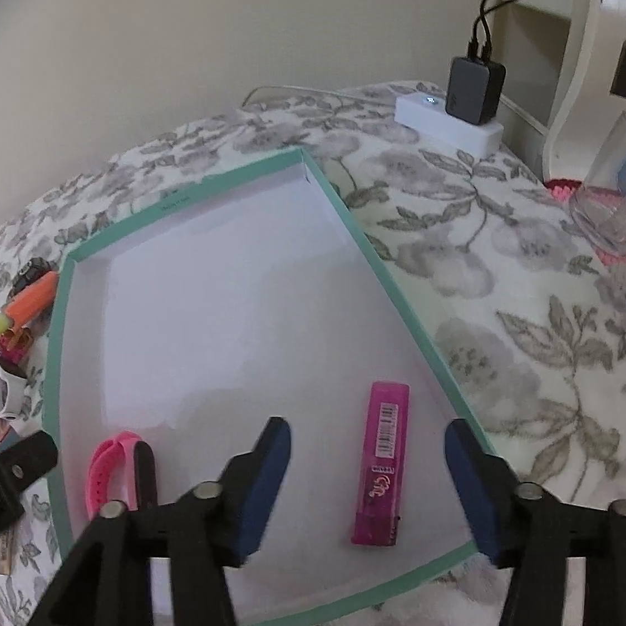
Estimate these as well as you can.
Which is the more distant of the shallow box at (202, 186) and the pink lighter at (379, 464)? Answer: The shallow box lies farther out.
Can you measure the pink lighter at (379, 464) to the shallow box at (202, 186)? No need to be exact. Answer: About 10in, straight-line.
